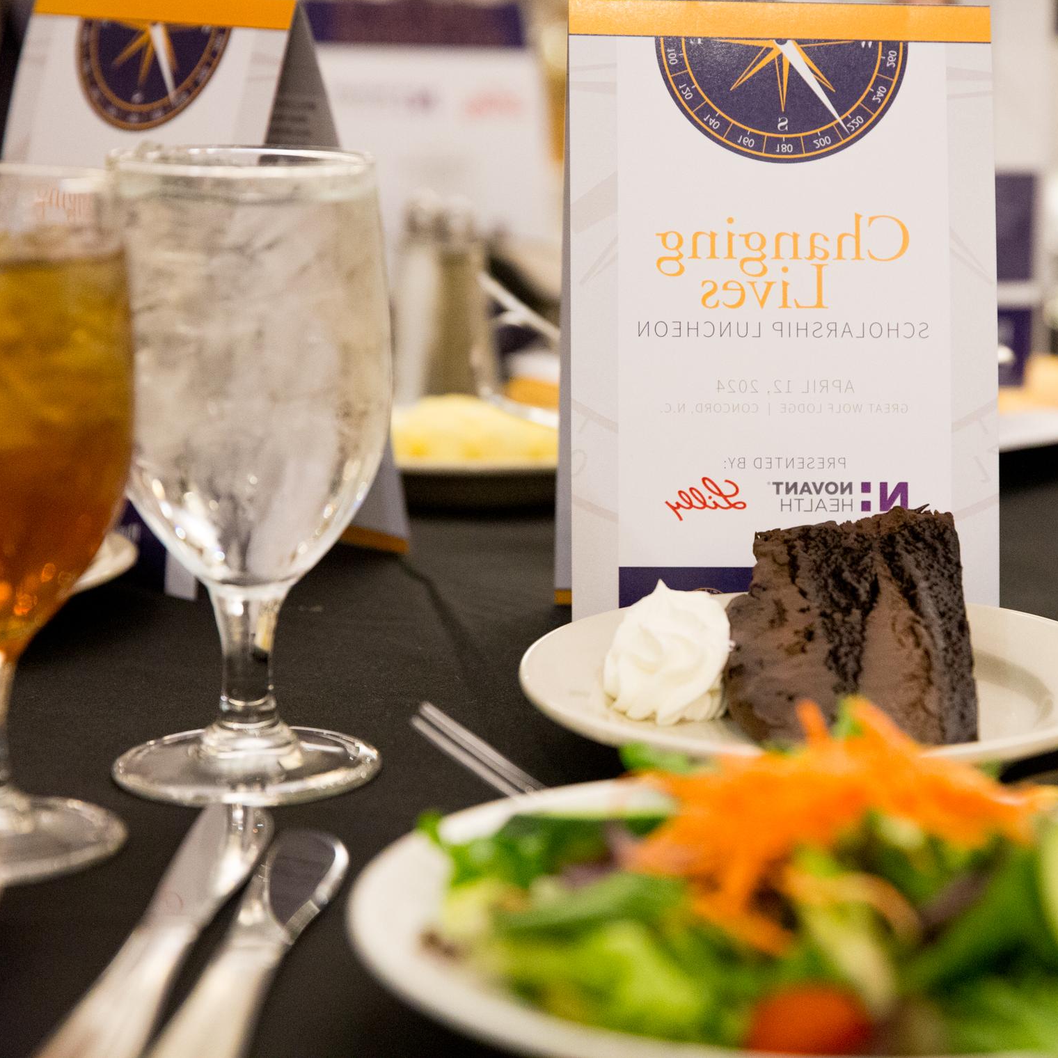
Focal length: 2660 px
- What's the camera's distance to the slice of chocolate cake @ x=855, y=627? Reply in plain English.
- Maybe 30.2 inches.
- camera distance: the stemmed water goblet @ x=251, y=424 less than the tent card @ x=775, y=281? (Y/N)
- Y
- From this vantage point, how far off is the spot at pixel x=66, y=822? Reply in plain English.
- Approximately 27.3 inches.
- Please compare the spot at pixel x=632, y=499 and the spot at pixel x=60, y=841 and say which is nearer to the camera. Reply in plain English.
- Should be the spot at pixel x=60, y=841.
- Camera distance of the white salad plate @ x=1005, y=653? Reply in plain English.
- Somewhere near 31.9 inches.
